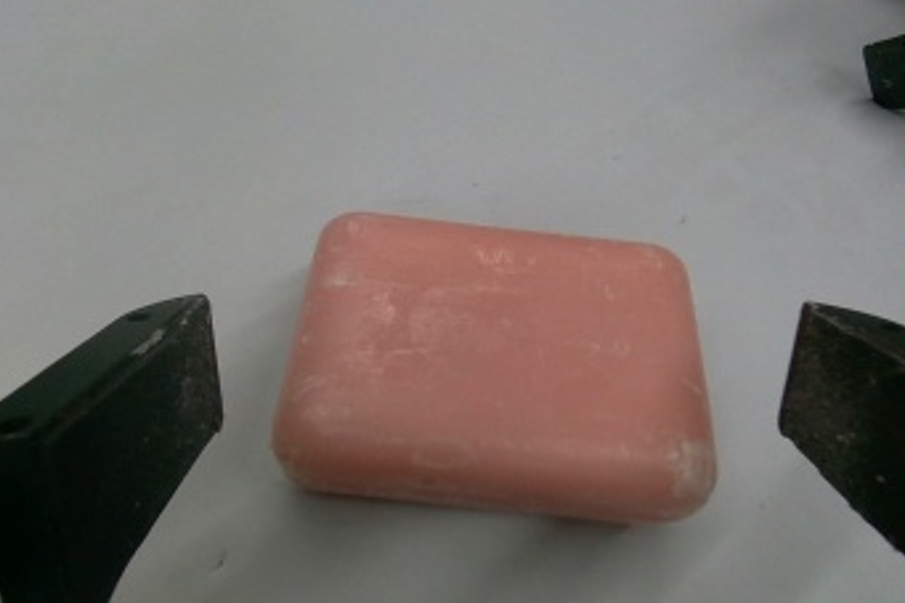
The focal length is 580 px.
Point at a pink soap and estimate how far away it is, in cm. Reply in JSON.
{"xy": [497, 386], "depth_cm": 9.8}
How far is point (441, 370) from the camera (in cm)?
9.9
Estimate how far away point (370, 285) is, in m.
0.11
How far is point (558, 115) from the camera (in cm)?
17.7
